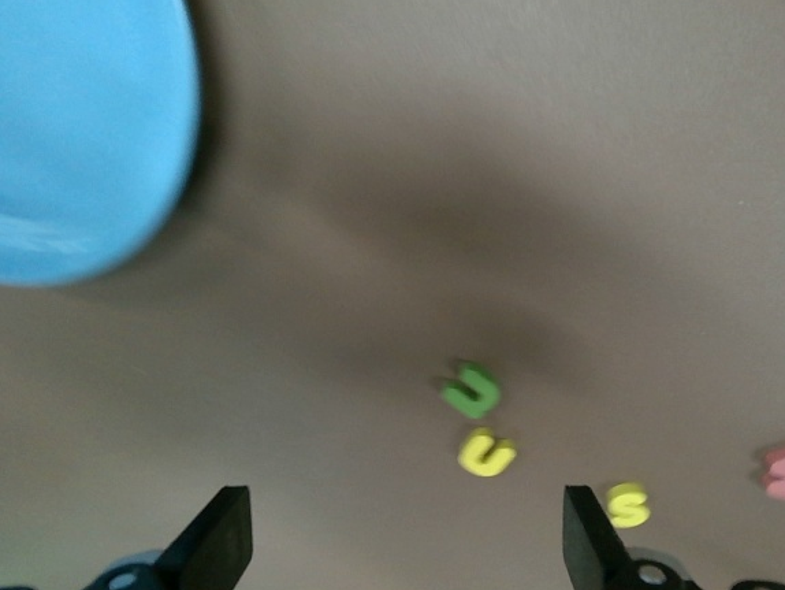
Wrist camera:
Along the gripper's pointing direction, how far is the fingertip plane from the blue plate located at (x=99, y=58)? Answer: 6.5 centimetres.
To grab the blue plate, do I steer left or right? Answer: Left.
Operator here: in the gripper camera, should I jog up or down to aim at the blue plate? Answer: Up.
